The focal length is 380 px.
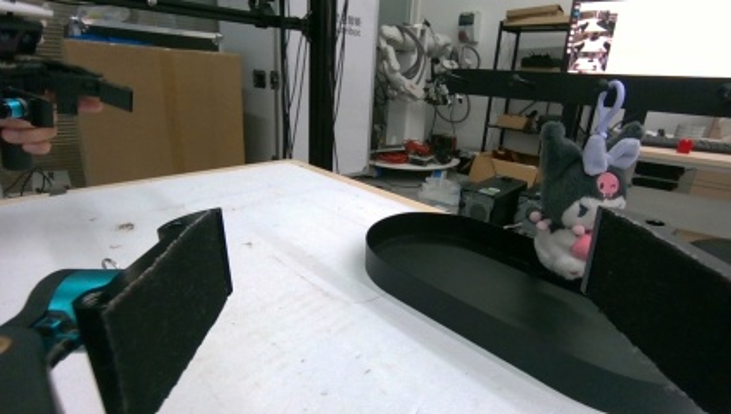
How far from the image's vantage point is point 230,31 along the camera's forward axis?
2353 millimetres

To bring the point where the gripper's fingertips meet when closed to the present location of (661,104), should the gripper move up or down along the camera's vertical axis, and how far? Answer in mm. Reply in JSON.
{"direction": "up", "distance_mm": 79}

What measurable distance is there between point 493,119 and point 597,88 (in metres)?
3.29

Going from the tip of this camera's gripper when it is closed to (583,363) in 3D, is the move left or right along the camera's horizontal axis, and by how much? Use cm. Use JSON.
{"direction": "right", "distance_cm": 12.2}

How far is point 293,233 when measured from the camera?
449 mm

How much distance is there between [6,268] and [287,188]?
34.7 cm

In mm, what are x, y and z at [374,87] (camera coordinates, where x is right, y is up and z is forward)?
(70, 923, 2901)

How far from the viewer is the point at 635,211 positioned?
160.7 cm

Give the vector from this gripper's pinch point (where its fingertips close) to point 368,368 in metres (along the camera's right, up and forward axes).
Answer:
(-0.007, -0.102, 0.139)

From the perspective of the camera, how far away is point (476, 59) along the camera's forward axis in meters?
3.36

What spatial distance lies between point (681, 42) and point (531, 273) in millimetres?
1491

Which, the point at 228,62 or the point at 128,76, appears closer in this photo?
the point at 128,76

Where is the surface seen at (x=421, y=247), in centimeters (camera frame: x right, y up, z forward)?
(6.3, -4.7, 42.6)

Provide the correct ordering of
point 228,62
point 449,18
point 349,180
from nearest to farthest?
point 349,180 < point 228,62 < point 449,18

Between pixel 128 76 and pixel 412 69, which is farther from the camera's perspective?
pixel 412 69

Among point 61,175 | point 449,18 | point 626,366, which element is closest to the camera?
point 626,366

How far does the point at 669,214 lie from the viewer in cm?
154.6

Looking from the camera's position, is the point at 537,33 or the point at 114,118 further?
the point at 537,33

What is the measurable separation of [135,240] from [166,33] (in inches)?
73.23

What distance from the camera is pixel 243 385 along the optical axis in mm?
232

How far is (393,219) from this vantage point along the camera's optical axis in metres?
0.43

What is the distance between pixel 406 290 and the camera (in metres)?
0.32

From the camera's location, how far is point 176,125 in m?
1.81

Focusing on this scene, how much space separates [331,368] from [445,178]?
294.5 cm

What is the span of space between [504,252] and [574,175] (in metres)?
0.14

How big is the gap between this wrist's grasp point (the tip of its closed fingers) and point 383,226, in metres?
0.31

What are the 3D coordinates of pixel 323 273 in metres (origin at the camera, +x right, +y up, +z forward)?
(-0.041, -0.065, 0.364)
